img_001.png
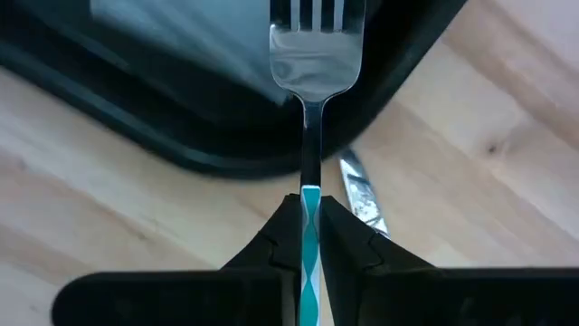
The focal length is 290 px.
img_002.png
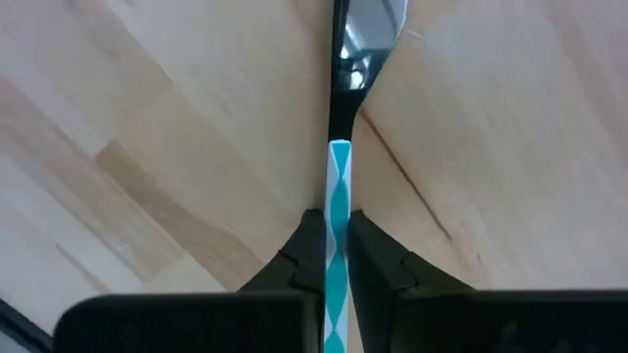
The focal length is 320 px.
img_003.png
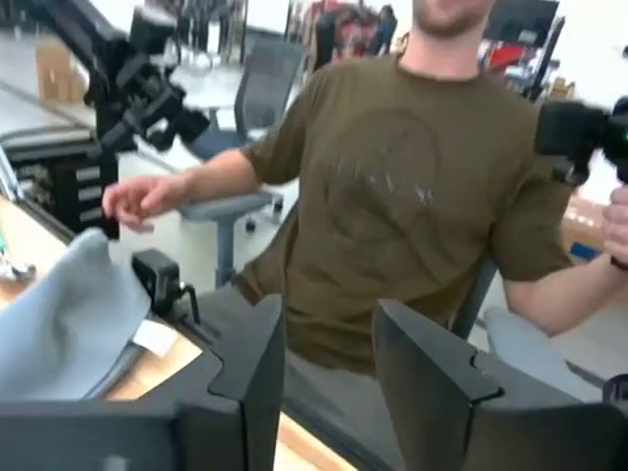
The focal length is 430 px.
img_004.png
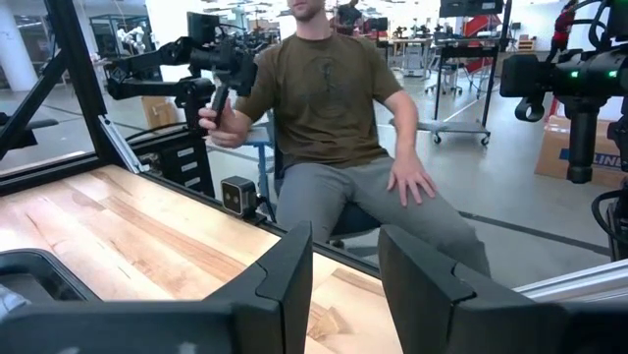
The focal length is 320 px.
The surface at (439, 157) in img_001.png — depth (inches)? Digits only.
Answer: 6
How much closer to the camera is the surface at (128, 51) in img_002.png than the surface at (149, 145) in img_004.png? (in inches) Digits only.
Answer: 26
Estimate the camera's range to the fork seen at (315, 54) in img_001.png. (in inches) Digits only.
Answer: 4
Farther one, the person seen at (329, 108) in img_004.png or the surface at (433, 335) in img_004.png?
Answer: person seen at (329, 108) in img_004.png
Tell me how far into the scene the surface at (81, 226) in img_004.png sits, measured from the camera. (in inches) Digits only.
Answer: 18
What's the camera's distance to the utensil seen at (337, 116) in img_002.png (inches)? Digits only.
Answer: 4
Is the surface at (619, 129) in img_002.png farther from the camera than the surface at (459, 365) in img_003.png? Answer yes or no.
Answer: Yes
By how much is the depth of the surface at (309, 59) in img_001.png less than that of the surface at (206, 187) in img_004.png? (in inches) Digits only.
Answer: 32
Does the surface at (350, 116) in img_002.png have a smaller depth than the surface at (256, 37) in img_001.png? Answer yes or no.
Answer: Yes
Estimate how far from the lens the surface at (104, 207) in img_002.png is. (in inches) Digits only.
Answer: 5
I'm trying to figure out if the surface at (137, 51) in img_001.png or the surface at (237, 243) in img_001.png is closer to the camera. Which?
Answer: surface at (137, 51) in img_001.png
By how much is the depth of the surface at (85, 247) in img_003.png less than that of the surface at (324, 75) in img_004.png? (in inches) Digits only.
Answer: 16
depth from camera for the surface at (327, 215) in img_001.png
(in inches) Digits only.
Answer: 3
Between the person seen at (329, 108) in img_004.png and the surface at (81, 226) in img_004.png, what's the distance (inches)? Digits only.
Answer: 23
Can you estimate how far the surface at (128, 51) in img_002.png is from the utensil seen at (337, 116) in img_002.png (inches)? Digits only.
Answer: 3
